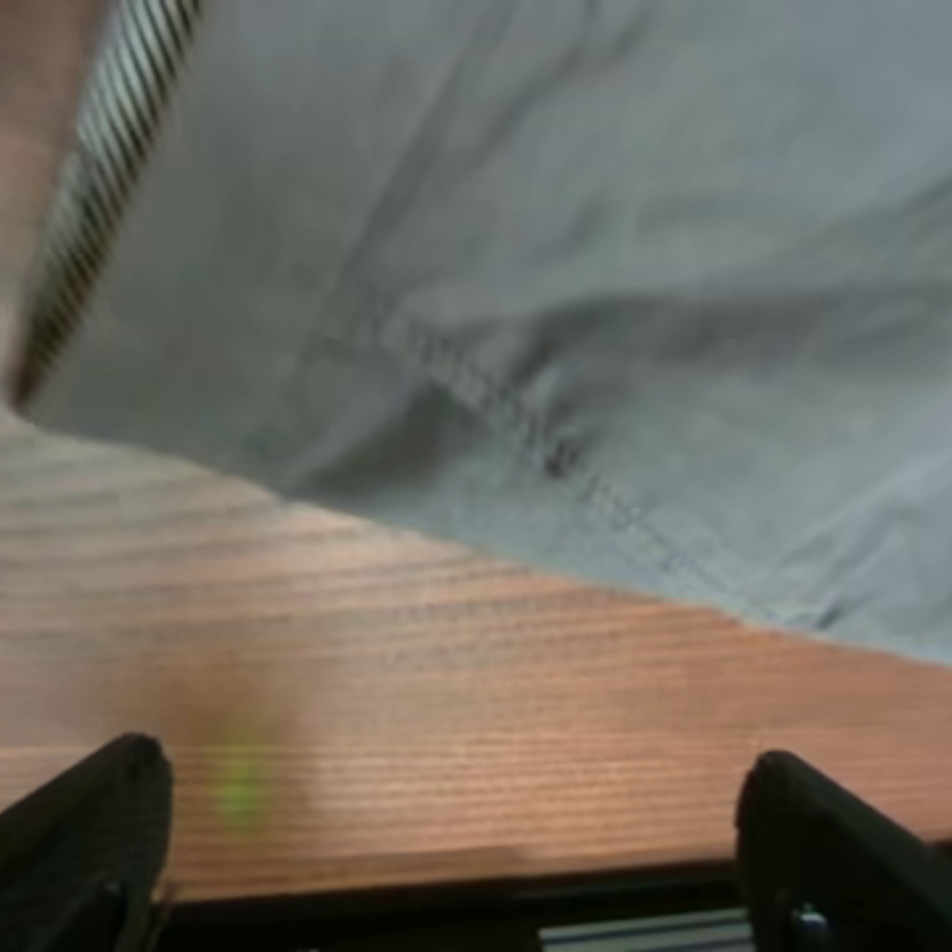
**Question:** How far does the arm still need to advance before the fingertips are even with the grey cloth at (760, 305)?
(A) 16.8 cm
(B) 5.8 cm
(C) 9.9 cm
(D) 3.4 cm
**Answer:** (C) 9.9 cm

**Question:** Which way and how far, horizontally and vertically, to line the fingers up with the grey cloth?
(A) left: 6.1 cm; down: 2.8 cm
(B) left: 6.1 cm; up: 2.8 cm
(C) right: 6.1 cm; down: 2.8 cm
(D) right: 6.1 cm; up: 2.8 cm
**Answer:** (D) right: 6.1 cm; up: 2.8 cm

